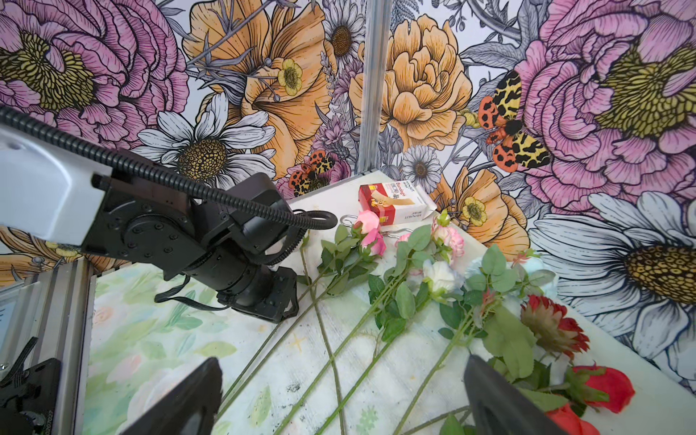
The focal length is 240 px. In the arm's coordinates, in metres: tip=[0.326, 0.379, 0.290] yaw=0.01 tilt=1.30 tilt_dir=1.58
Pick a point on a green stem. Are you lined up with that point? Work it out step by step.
Green stem: pixel (388, 290)
Spot straight below the gripper: below the image
Error right in the image ≈ 0.077 m
Error up in the image ≈ 0.208 m
Image right, in the arm's axes = (cos(yaw), sin(yaw)) = (cos(0.01), sin(0.01)) = (1.000, 0.010)
Image up, in the arm's axes = (-sin(yaw), cos(yaw)) = (-0.010, 1.000)
Move = error right × image right + error up × image up = 0.077 × (1.000, 0.010) + 0.208 × (-0.010, 1.000) = (0.075, 0.209) m
Goal = tip + move = (0.326, 0.379) + (0.075, 0.209) = (0.401, 0.588) m
Distance to move = √(0.075² + 0.209²) = 0.222 m
Lined up (within 0.02 m)? 0.222 ≥ 0.02, so no
